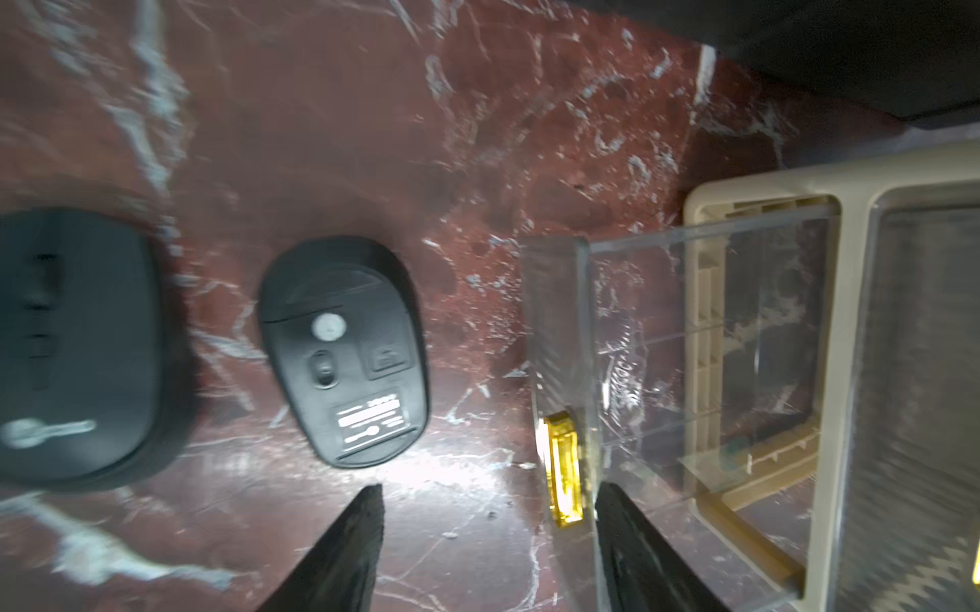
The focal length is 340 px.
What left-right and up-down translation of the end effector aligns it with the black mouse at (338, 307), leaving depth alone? Left by 5.7 centimetres / up by 2.9 centimetres.
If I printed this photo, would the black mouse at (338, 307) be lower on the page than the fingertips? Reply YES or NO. NO.
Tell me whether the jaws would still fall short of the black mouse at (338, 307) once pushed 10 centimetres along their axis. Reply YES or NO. NO.
